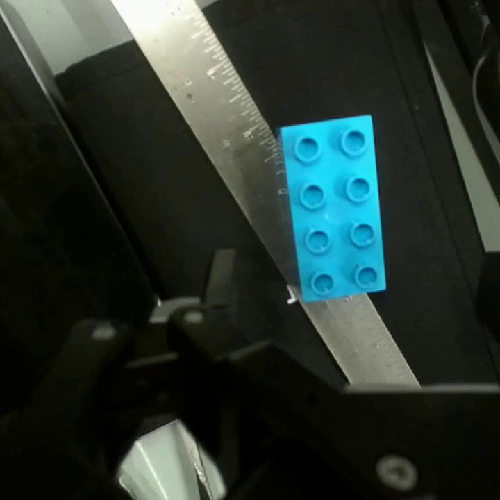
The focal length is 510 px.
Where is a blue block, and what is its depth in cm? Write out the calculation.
Position in the image: (326, 146)
Endpoints: (291, 215), (378, 203)
Apparent size = √((378 - 291)² + (215 - 203)²) = 88 px
Real size ≈ 3.1 cm
Depth = focal length · real size / apparent size = 510 · 3.1 / 88 = 18.0 cm
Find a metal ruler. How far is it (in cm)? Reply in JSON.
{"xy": [169, 25], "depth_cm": 18.3}
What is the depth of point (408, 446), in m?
0.07
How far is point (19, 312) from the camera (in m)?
0.21
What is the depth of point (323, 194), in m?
0.18
